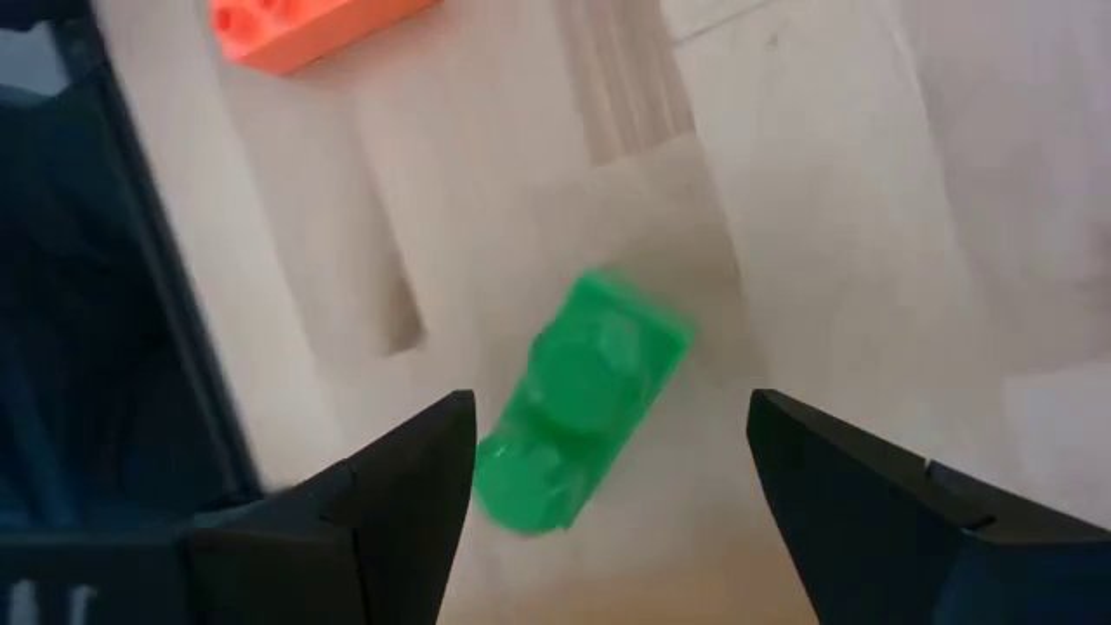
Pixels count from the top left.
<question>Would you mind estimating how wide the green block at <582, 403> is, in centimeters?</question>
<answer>2.8 centimeters</answer>
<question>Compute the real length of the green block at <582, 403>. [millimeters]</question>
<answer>63 millimeters</answer>
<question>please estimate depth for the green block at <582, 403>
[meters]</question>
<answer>0.122 meters</answer>
